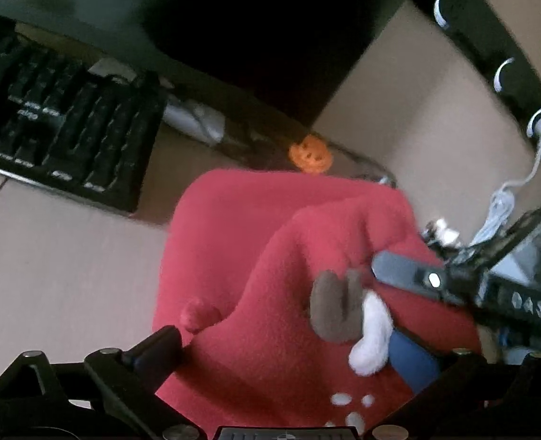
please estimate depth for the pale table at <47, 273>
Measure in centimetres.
18.4 cm
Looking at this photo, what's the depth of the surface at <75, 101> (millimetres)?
256 mm
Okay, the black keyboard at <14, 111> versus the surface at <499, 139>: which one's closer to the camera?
The black keyboard at <14, 111>
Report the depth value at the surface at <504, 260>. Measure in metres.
0.583 m
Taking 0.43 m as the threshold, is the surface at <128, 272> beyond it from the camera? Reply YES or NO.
NO
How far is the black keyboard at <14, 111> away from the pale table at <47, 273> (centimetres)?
14.1 cm
